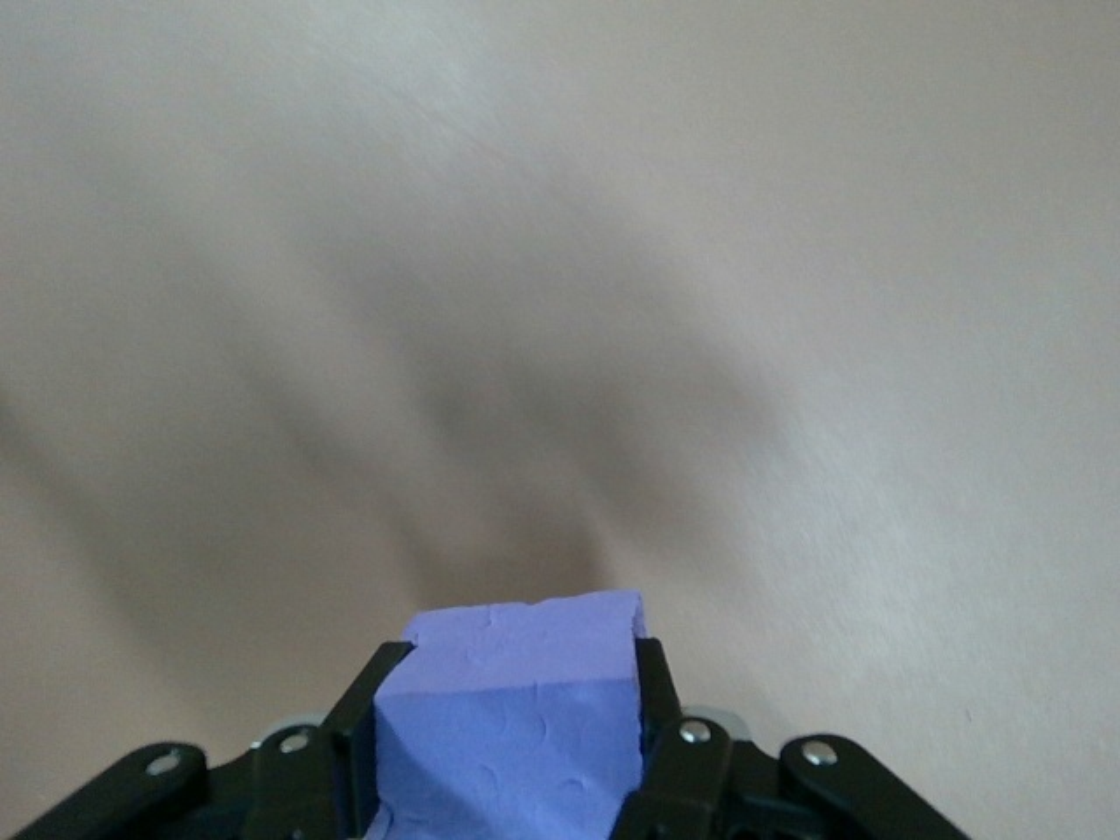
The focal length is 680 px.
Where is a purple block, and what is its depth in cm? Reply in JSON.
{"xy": [511, 709], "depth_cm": 12.3}
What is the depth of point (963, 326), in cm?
22.5
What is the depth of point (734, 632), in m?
0.240
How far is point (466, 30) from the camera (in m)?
0.259
